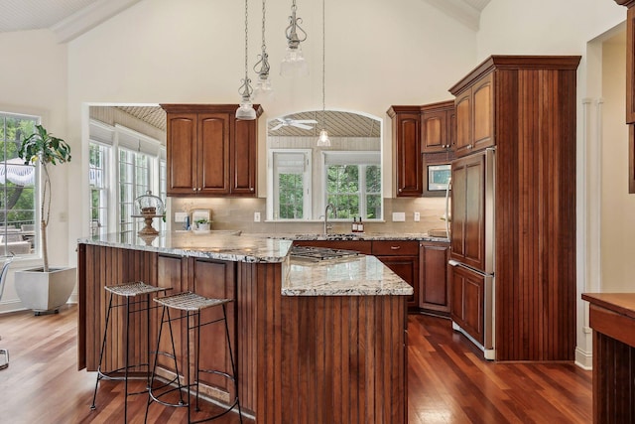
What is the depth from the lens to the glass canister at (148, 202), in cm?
369.5
